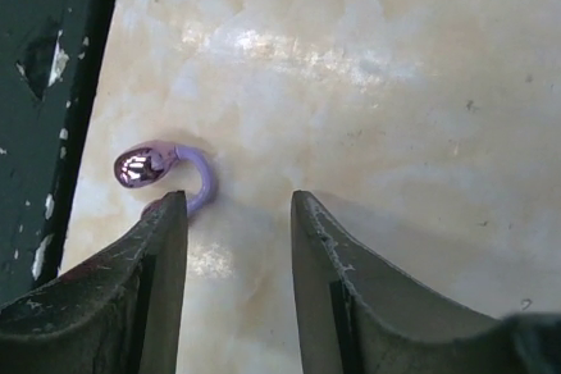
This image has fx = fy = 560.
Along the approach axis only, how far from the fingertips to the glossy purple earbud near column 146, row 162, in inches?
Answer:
0.5 inches ahead.
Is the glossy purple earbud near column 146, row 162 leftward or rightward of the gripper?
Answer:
Confirmed: left.
